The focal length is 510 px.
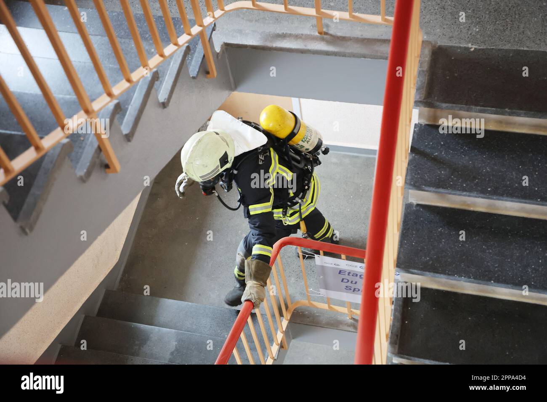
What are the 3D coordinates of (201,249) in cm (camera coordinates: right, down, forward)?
(-86, 59, 612)

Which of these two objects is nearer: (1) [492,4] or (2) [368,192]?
(1) [492,4]

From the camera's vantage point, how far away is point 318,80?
3.40 metres

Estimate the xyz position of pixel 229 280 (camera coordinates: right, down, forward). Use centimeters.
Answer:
(-51, 91, 583)

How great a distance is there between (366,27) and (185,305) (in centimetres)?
331

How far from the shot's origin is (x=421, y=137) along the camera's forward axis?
2.71m

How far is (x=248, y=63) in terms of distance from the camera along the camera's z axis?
11.2 feet

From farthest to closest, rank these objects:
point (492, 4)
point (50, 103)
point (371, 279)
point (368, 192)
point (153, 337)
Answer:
point (368, 192), point (153, 337), point (492, 4), point (50, 103), point (371, 279)

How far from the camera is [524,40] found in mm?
2971

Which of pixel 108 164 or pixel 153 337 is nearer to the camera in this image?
pixel 108 164

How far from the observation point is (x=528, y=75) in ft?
8.89

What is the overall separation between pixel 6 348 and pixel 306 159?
298cm

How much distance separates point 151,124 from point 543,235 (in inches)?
79.3

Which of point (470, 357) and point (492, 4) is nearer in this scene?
point (470, 357)

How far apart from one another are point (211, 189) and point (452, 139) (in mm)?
1654

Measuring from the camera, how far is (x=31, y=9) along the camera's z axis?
10.7 ft

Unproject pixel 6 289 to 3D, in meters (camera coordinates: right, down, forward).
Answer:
(-1.00, 0.33, 1.92)

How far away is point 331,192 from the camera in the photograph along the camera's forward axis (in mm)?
6320

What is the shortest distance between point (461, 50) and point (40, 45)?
2.44m

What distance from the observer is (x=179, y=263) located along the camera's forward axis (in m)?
6.08

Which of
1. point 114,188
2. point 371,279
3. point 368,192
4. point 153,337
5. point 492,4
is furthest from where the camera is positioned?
point 368,192

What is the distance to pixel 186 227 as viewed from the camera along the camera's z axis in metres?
6.36

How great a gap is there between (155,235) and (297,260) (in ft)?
6.13
